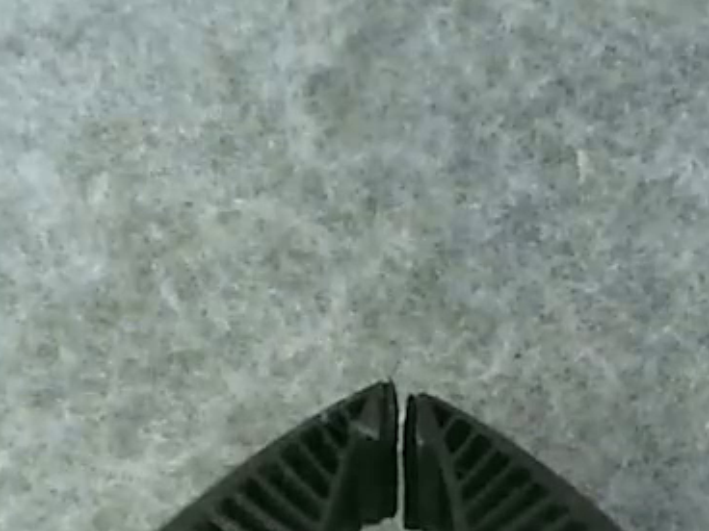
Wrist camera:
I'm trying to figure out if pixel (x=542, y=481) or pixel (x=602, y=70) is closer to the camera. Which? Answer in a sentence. Pixel (x=542, y=481) is nearer the lens.
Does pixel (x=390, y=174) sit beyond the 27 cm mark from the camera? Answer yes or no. No
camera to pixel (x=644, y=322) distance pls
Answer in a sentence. I'd say 13.6 cm.
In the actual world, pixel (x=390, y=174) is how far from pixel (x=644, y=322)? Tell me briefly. Somewhere around 4.8 cm.
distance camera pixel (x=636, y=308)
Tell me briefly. Maybe 13.6 cm.
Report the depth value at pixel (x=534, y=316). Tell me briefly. Looks like 13.8 cm.
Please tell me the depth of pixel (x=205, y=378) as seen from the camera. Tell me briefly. Close to 14.4 cm.
